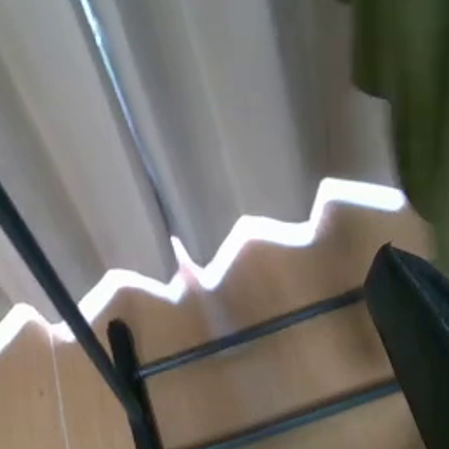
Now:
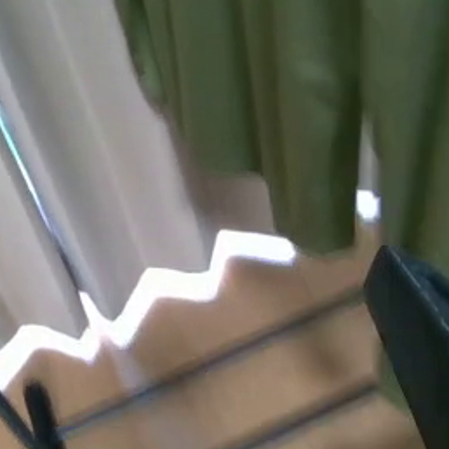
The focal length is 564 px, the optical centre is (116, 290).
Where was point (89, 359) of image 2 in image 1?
[175, 300]
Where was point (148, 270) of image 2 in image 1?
[244, 217]
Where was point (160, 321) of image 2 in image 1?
[252, 264]
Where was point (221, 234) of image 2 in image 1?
[325, 182]
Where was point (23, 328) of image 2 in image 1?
[111, 271]
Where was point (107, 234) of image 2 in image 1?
[202, 173]
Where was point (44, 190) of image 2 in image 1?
[142, 123]
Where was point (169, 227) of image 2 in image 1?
[268, 168]
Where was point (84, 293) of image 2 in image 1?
[175, 237]
